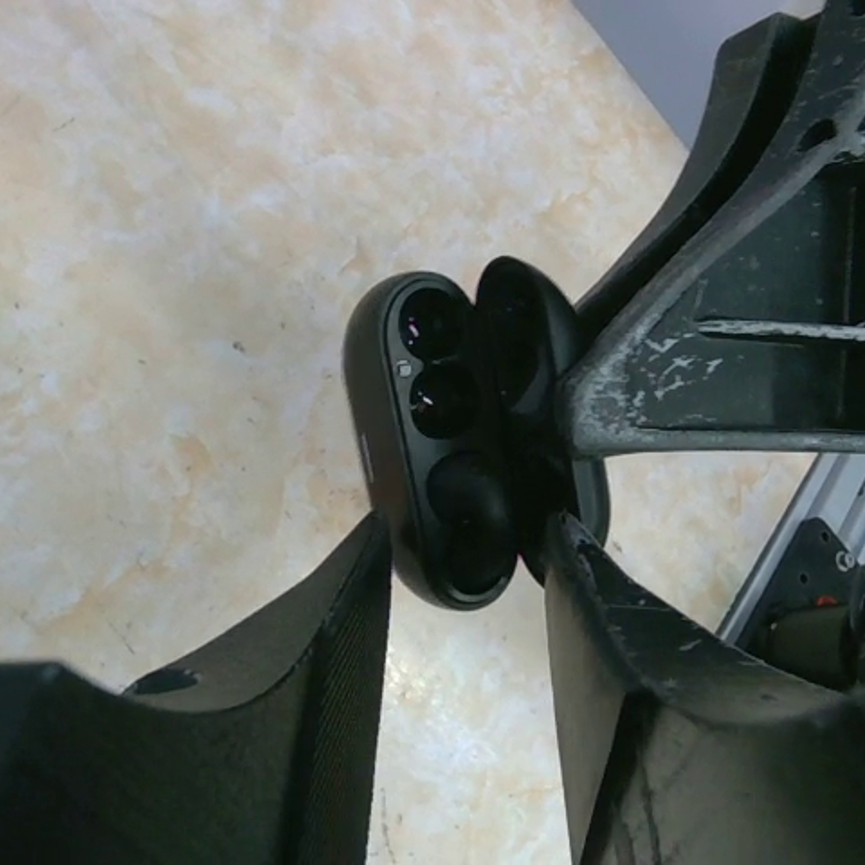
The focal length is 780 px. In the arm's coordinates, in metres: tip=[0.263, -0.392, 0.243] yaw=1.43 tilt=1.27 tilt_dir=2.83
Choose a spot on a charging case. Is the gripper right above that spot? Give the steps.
Charging case: at (429, 435)
Where the gripper would land: (470, 533)
Error right in the image ~ -0.009 m
Error up in the image ~ 0.017 m
Image right, in the arm's axes = (cos(yaw), sin(yaw)) = (cos(1.43), sin(1.43)) = (0.140, 0.990)
Image up, in the arm's axes = (-sin(yaw), cos(yaw)) = (-0.990, 0.140)
Move = error right * image right + error up * image up = -0.009 * (0.140, 0.990) + 0.017 * (-0.990, 0.140) = (-0.018, -0.007) m
New position = tip + move = (0.263, -0.392) + (-0.018, -0.007) = (0.245, -0.399) m
Distance to move = sqrt((-0.018)**2 + (-0.007)**2) = 0.019 m
Lined up (within 0.02 m)? 0.019 < 0.02, so yes
